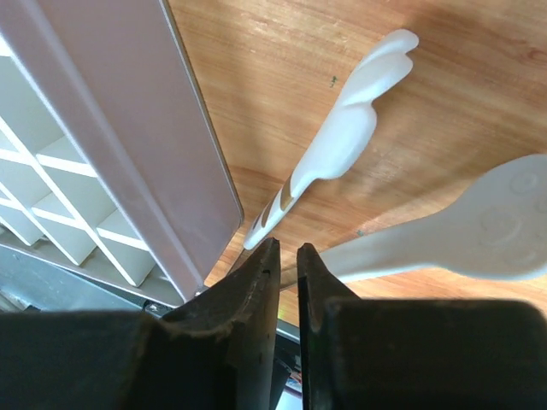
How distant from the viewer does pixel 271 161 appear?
0.170 meters

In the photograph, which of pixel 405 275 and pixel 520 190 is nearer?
pixel 520 190

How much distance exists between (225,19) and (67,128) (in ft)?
0.205

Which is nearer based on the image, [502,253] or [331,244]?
[502,253]

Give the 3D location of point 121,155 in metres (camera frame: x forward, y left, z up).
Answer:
(0.127, 0.050, 0.017)

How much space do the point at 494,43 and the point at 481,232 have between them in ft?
0.188

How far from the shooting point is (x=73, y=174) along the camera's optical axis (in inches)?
6.36

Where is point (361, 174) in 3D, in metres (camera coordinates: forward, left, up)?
(0.152, -0.037, 0.013)

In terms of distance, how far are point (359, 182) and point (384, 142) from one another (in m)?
0.025

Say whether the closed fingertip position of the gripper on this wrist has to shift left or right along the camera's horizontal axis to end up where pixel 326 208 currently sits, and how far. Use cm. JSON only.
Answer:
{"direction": "right", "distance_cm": 2.0}

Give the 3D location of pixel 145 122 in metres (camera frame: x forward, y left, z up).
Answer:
(0.132, 0.045, 0.029)

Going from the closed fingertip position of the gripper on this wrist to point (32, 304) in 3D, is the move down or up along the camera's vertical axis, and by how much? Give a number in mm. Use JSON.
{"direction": "down", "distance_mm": 189}

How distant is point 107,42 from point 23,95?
4.9 centimetres

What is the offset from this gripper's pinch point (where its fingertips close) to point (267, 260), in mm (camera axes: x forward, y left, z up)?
(-25, 8, -2)

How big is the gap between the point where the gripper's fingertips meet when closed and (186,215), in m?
0.049

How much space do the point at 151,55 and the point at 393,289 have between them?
16.6 centimetres

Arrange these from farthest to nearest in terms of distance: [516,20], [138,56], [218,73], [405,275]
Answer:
[405,275] → [218,73] → [138,56] → [516,20]

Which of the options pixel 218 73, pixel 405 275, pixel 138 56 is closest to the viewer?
pixel 138 56

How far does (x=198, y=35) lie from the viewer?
0.451 feet

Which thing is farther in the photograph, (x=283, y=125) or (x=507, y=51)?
(x=283, y=125)

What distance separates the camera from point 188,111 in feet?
0.500

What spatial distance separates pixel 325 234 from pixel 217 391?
138 mm

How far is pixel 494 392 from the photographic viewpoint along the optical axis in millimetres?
28

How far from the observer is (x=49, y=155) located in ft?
0.478

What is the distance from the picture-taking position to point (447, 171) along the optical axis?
132mm

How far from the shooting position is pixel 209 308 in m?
0.080

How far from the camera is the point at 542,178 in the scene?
0.105m
